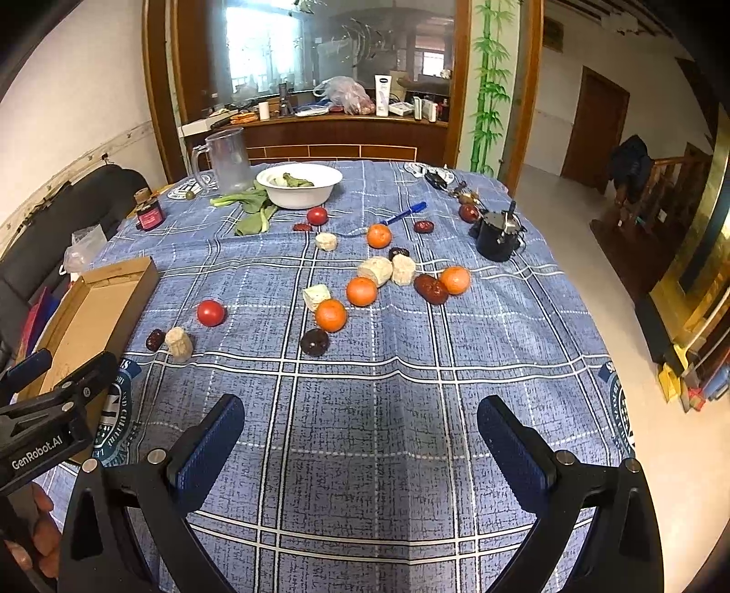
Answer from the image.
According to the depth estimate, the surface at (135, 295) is 280 mm from the camera.
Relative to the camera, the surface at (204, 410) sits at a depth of 218 mm.
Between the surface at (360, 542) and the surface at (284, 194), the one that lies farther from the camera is the surface at (284, 194).
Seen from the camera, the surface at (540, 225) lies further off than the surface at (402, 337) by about 1709 mm.
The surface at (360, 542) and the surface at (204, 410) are 175 mm apart.
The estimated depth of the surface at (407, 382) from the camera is 243 mm.
